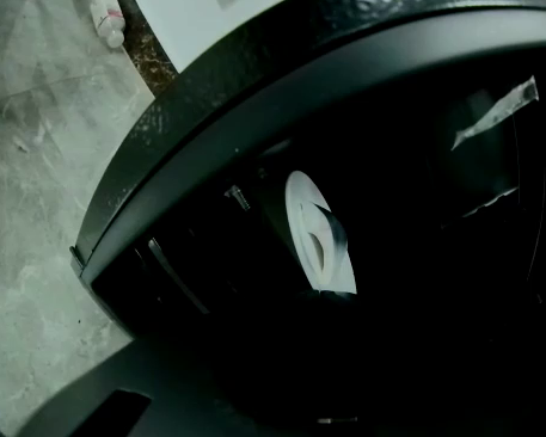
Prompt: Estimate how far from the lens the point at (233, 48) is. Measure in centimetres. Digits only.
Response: 3.6

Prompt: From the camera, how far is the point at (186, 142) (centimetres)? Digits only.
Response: 5.0

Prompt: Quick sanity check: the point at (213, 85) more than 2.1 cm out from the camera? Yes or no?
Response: Yes.

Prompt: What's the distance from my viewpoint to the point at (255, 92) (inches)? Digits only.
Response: 1.5

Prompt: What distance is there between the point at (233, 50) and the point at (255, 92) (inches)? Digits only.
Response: 0.6

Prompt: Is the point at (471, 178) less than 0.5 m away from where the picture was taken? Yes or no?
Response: Yes.

